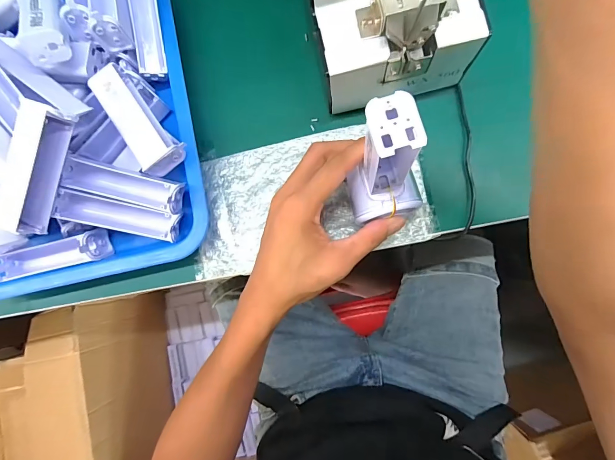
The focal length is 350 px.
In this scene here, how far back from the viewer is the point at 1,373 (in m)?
0.76

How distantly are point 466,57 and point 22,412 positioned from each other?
1.04 meters

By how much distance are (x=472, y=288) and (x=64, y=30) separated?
56.3 centimetres

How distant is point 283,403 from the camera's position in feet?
1.47

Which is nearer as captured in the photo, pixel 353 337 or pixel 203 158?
pixel 203 158

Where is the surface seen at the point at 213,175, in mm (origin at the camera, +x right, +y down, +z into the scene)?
(-94, -55, 345)

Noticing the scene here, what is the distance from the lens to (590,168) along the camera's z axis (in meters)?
0.17

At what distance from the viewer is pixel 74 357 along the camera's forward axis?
67.4 cm

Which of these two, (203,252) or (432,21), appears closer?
(432,21)

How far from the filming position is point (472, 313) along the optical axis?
490mm

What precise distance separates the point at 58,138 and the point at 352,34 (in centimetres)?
24.4

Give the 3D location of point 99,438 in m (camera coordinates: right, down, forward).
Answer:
(-0.411, 0.412, 0.685)

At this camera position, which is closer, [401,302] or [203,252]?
[203,252]

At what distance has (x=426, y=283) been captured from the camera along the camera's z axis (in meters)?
0.53

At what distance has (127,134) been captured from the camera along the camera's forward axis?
0.30 metres

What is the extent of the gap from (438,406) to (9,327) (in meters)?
1.18

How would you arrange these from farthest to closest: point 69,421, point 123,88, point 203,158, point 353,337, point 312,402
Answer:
point 69,421 > point 353,337 > point 312,402 > point 203,158 > point 123,88

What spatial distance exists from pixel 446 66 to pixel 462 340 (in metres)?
0.36

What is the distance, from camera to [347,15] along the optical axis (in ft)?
0.87

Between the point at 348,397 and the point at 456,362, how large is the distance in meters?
0.16

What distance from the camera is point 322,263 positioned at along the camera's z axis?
0.890ft

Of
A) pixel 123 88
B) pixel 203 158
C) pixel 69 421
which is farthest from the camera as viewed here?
pixel 69 421

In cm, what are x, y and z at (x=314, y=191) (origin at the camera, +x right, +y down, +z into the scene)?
(0.5, -2.8, 25.7)
